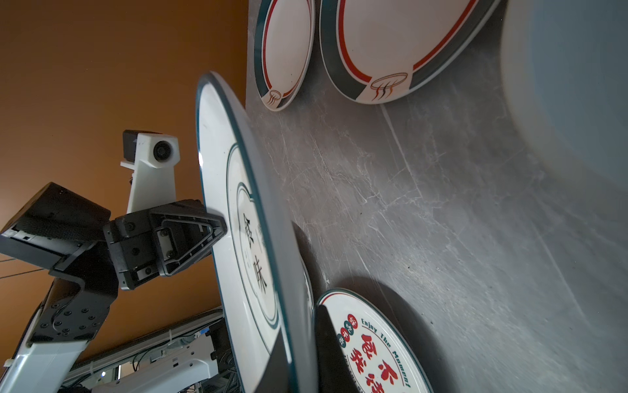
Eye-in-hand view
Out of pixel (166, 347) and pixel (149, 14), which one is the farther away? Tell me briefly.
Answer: My answer is pixel (166, 347).
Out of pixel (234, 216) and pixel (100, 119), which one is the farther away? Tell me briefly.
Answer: My answer is pixel (100, 119).
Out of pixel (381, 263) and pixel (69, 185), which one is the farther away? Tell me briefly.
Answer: My answer is pixel (69, 185).
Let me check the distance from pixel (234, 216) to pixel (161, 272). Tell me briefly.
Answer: Around 10.7 centimetres.
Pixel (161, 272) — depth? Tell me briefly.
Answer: The camera is 22.3 centimetres from pixel (161, 272).
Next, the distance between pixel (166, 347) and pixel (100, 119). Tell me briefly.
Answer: Best guess: 65.2 centimetres.
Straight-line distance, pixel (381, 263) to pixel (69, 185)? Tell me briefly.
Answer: I get 63.2 centimetres.
